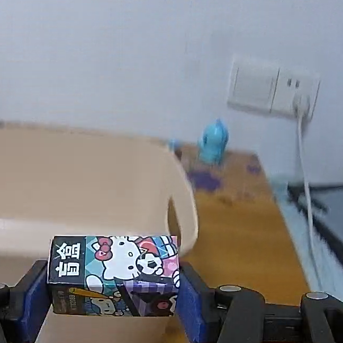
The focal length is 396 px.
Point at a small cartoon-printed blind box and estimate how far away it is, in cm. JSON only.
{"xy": [115, 274], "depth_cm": 13.0}
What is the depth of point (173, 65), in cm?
69.2
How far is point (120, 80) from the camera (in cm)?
71.6
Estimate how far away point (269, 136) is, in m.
0.725
